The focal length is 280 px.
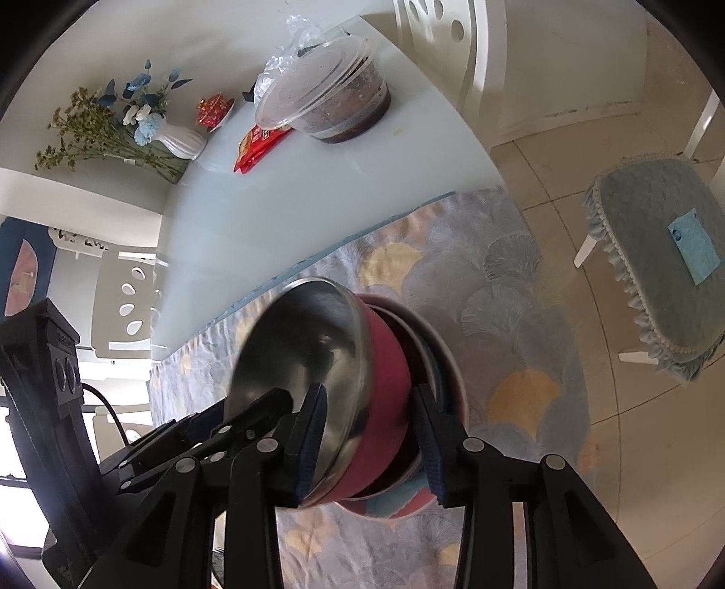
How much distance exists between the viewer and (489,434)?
0.167 m

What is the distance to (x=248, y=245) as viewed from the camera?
34.0 centimetres

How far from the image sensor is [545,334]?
161 mm

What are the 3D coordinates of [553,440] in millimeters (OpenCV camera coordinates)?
(129, 83, 145)

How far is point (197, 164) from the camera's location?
1.765 feet

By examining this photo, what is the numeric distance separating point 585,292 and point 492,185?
76.0cm

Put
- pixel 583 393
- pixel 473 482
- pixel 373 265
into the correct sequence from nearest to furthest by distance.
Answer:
pixel 473 482, pixel 583 393, pixel 373 265

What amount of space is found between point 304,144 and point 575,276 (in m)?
0.847

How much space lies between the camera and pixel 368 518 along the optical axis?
130mm

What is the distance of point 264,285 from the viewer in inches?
12.12

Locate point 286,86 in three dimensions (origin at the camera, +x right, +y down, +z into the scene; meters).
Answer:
(-0.094, -0.280, 0.241)

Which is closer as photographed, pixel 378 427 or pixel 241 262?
pixel 378 427

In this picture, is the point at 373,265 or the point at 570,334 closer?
the point at 570,334

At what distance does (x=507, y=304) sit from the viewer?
6.88 inches

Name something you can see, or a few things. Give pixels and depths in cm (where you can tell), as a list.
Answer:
- red bowl [385,376]: 10.5 cm
- cushioned stool [657,254]
- flower vase [181,141]: 48.5 cm

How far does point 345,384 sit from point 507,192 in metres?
0.192

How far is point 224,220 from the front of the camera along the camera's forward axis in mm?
390

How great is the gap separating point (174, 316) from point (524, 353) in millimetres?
540
